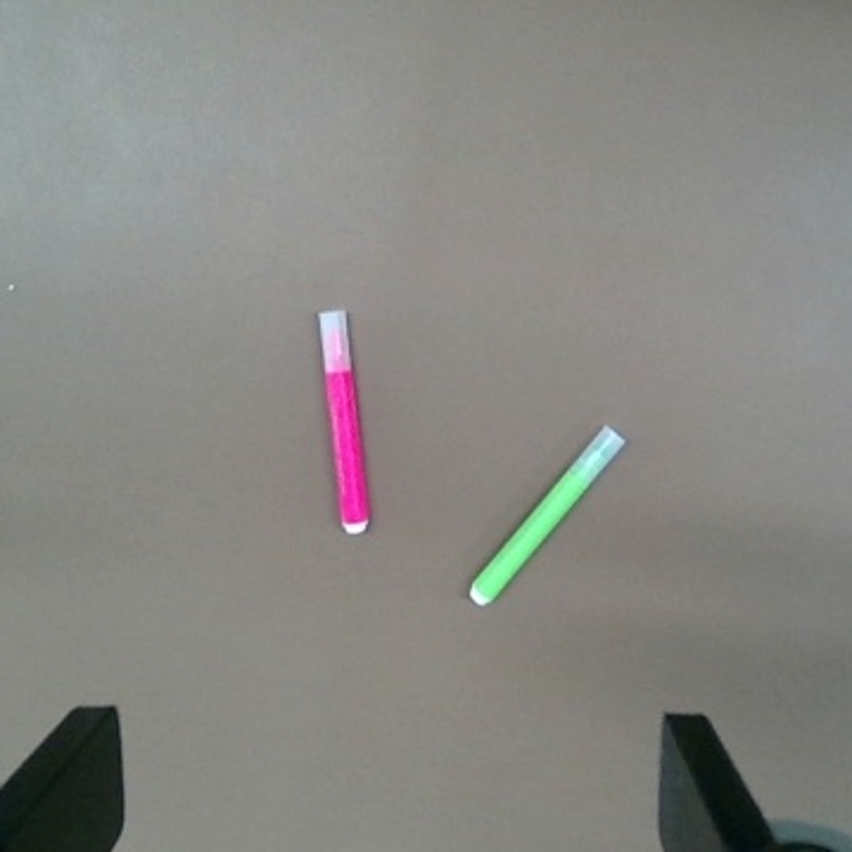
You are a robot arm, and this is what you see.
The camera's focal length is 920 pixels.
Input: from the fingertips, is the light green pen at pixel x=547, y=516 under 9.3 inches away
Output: No
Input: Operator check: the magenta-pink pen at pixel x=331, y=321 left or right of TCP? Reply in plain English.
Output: Compared with the jaws, the magenta-pink pen at pixel x=331, y=321 is off to the left.
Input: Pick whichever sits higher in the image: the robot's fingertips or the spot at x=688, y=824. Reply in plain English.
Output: The robot's fingertips are higher in the image.
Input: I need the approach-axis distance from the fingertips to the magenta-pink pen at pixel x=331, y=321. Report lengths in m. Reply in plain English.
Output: In the gripper's forward direction, the gap from the tips to the magenta-pink pen at pixel x=331, y=321 measures 0.387 metres.
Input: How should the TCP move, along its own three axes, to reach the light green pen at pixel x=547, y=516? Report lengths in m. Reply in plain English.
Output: Measured from the fingertips in gripper coordinates, the light green pen at pixel x=547, y=516 lies 0.065 metres right, 0.052 metres down and 0.380 metres forward.
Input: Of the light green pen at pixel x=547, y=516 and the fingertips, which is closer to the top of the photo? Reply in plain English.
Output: The light green pen at pixel x=547, y=516 is nearer the top of the photo than the fingertips.
